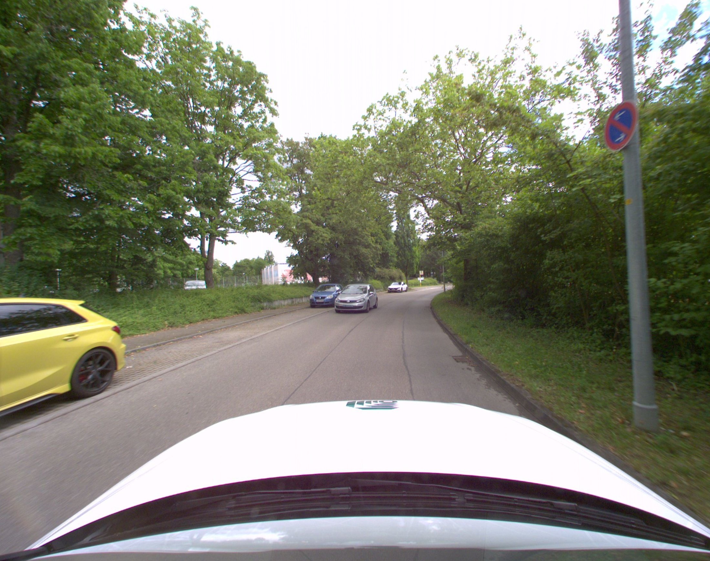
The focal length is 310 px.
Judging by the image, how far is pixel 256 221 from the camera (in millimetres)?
21466

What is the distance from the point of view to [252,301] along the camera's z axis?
17.8 metres

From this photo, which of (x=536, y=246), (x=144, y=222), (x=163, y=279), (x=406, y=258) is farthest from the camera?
(x=406, y=258)

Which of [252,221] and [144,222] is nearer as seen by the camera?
[144,222]

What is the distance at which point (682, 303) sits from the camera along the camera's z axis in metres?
4.27

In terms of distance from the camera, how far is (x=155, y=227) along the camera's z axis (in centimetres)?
1016

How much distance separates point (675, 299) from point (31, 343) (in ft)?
27.7

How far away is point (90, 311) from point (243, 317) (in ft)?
31.7

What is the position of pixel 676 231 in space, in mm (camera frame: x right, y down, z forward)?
(4582, -687, 4275)

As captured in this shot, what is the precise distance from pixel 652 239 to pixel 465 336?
3828 millimetres

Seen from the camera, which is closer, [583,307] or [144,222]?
[583,307]

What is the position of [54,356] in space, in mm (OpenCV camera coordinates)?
(-3645, 913, 3965)

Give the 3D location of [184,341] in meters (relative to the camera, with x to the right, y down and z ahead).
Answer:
(-4.70, 1.67, 8.86)

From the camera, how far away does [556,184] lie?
5.22 meters

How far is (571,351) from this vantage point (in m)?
5.57

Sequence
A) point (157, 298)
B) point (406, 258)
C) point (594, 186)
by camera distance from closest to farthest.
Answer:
1. point (594, 186)
2. point (157, 298)
3. point (406, 258)

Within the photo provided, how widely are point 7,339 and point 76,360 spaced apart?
2.62ft

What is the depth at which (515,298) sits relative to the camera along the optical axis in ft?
32.3

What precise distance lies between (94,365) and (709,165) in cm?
873

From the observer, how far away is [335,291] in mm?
20091

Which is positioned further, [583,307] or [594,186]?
[583,307]

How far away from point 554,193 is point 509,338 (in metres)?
3.28

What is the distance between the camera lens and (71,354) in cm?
416
